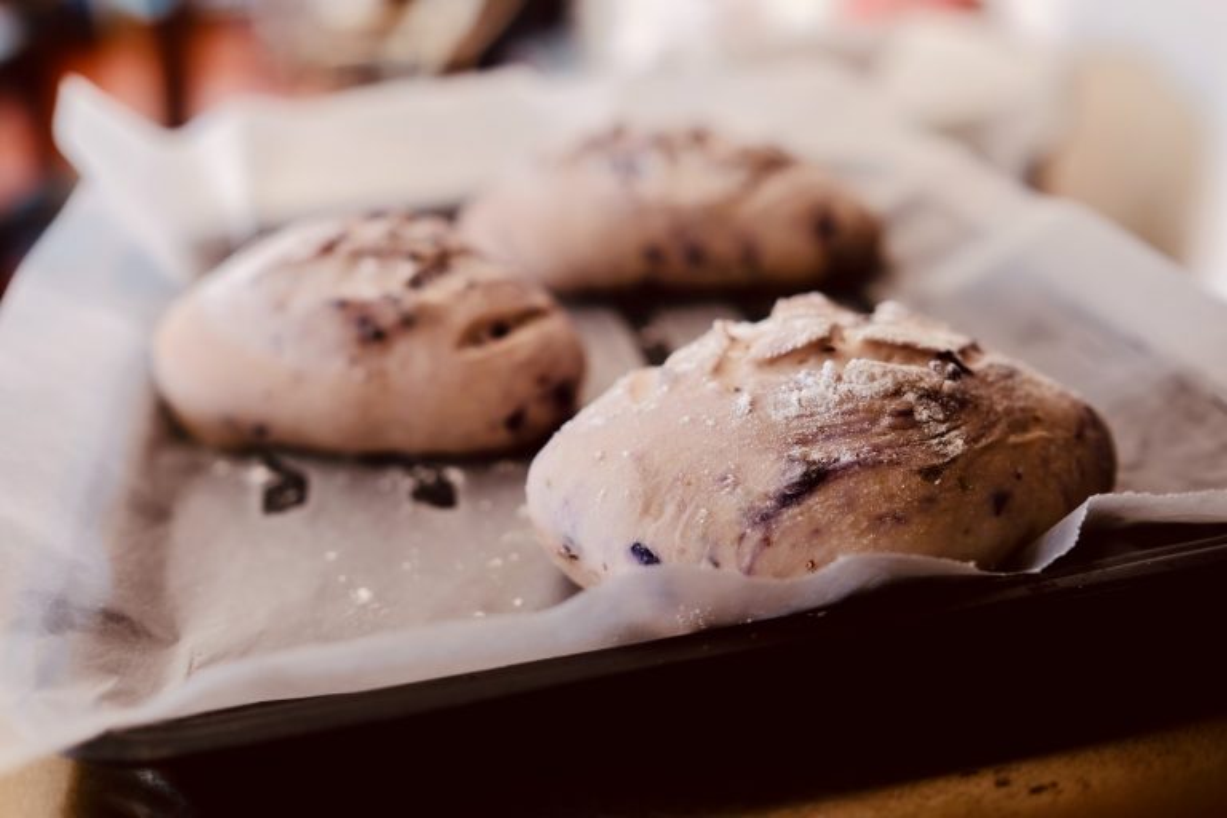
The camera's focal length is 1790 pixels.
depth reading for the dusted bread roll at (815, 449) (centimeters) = 37.6
